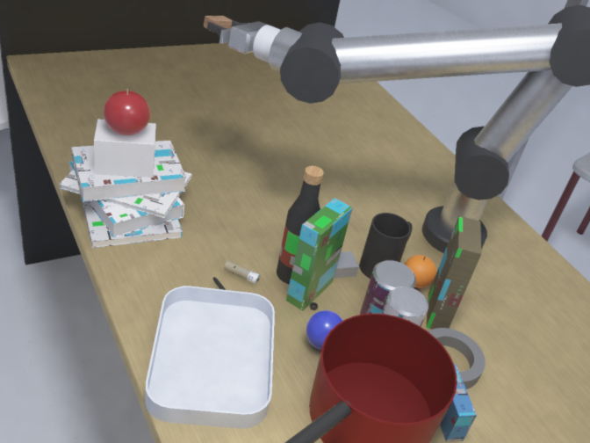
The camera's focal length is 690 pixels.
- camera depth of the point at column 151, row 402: 0.98 m.
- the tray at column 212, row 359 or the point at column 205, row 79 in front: The tray at column 212, row 359.
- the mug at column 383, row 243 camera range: 1.24 m.
